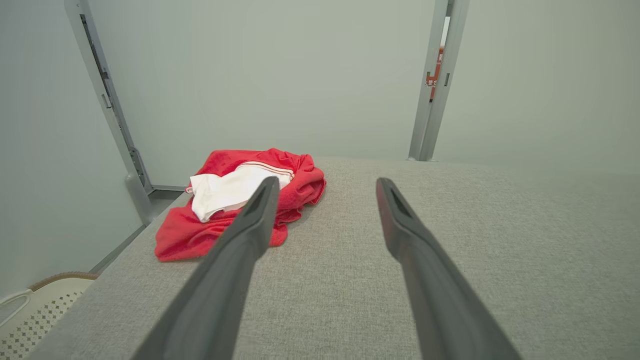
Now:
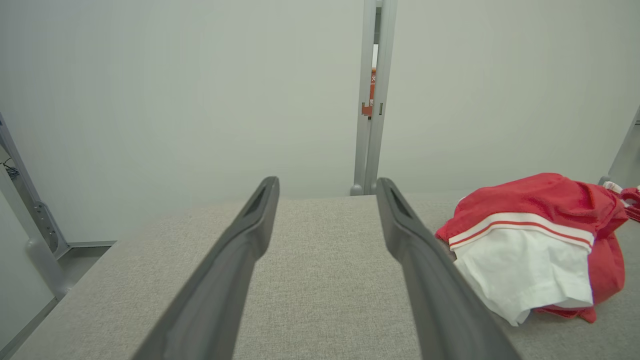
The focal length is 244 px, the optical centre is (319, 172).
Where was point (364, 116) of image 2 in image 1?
[427, 90]
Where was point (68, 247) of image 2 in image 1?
[152, 188]
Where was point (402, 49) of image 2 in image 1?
[477, 20]
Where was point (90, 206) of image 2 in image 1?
[172, 155]
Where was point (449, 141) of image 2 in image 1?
[517, 123]
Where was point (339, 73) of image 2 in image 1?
[406, 43]
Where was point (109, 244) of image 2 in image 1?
[182, 189]
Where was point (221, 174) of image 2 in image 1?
[283, 137]
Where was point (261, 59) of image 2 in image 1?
[331, 27]
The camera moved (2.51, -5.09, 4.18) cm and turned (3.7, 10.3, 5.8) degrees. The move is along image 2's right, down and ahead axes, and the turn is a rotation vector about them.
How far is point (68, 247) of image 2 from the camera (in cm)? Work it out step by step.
Same point in image 1: (152, 188)
Lens distortion: too large to triangulate
Depth by eye ≈ 75.5 cm
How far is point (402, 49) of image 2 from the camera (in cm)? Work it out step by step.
Same point in image 1: (477, 20)
Lens distortion: small
With the camera's turn undone = (477, 20) rotated by (-3.7, -10.3, -5.8) degrees = (403, 41)
Shift in y = 41 - 49 = -8 px, too small to triangulate
Depth by eye ≈ 64.6 cm
